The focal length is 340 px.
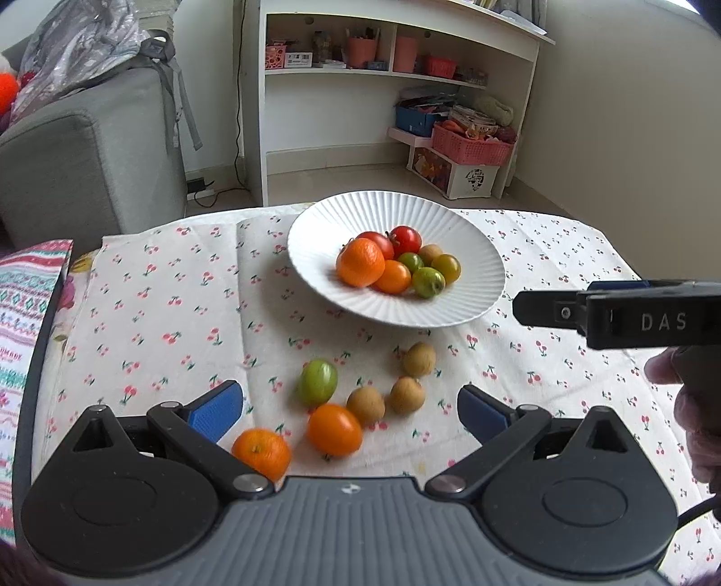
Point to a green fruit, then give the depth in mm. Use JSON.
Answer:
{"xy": [317, 382], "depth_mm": 228}

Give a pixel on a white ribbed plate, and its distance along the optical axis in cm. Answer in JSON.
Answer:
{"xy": [315, 235], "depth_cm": 32.6}

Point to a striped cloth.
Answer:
(23, 306)

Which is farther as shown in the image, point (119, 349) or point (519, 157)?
point (519, 157)

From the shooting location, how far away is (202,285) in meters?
0.313

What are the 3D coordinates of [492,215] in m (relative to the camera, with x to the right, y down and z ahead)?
(0.215, -0.141, 0.461)

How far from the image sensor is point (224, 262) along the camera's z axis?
339mm

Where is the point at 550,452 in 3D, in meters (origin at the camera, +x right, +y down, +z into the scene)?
(0.059, 0.042, 0.080)

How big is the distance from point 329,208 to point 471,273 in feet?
0.543

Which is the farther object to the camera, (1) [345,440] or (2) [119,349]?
(2) [119,349]

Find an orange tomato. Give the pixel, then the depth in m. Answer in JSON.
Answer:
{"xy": [335, 429], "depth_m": 0.201}

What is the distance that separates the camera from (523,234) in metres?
0.439

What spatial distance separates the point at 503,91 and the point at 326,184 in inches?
32.33

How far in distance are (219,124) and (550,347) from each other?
1181 mm

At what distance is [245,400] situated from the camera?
235 mm

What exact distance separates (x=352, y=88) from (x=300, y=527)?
1407 mm

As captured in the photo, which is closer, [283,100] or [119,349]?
[119,349]

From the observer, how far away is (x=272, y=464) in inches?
7.15

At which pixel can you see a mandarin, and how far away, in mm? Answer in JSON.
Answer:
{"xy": [262, 453], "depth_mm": 183}

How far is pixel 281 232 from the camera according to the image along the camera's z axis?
0.378 meters

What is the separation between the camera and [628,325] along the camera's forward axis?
0.087 metres

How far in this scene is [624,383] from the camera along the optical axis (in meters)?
0.262
